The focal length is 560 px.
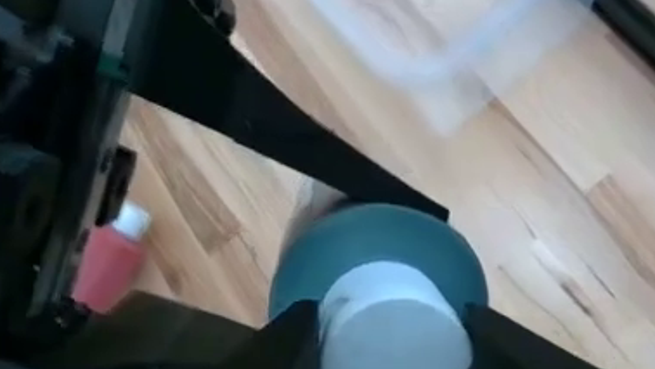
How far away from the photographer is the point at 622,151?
0.402 metres

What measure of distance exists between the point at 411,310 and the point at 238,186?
409 mm

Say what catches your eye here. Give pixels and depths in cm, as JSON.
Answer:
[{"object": "white cap", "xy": [380, 330], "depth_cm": 9.5}]

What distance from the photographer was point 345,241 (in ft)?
0.404

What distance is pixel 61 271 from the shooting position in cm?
12.7

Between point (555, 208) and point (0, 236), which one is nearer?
point (0, 236)

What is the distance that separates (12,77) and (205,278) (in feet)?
1.262

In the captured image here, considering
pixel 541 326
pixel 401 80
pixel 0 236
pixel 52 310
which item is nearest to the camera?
pixel 0 236

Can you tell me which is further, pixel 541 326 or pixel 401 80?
pixel 401 80

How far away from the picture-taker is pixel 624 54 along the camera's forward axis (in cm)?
42.0

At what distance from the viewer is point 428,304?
0.309 feet

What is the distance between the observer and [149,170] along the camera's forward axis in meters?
0.527

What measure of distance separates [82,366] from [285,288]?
0.048m

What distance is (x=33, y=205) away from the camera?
11.3 centimetres

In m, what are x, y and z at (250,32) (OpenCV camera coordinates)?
(-0.070, -0.139, 0.531)

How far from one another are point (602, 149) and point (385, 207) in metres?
0.339

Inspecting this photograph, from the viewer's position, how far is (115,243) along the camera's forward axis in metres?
0.463

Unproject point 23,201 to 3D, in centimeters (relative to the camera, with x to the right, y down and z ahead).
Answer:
(-5.8, 0.3, 10.9)
